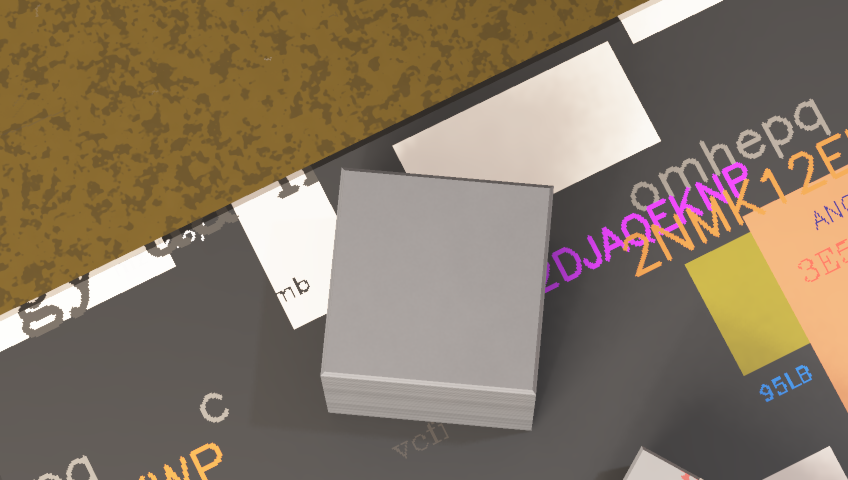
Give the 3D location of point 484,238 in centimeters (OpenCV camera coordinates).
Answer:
(1.4, 0.0, 75.2)

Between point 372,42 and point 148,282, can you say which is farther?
point 372,42

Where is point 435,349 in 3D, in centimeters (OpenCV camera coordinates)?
(0.3, 2.5, 74.6)

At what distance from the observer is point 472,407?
76.8cm

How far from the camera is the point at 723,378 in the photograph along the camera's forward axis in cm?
79.5

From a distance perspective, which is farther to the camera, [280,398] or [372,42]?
[372,42]

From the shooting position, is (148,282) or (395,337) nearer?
(395,337)

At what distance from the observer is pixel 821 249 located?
80.2 centimetres

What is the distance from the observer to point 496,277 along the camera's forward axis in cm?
75.0

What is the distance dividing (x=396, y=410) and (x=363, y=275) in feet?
0.149

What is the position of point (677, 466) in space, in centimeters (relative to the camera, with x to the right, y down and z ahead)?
(6.0, 5.3, 76.2)

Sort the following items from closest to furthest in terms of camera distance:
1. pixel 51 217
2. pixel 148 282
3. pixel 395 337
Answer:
1. pixel 395 337
2. pixel 148 282
3. pixel 51 217

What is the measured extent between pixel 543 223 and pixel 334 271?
0.050 m

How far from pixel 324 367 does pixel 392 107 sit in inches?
31.82

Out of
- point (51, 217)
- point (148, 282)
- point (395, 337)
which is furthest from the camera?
point (51, 217)

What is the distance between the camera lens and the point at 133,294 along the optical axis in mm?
801

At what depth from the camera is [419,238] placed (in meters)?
0.752

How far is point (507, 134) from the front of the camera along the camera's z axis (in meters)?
0.809

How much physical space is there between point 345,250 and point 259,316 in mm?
55

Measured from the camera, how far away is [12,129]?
5.078 ft

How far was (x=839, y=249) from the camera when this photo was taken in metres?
0.802

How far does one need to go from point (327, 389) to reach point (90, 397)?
0.068 m
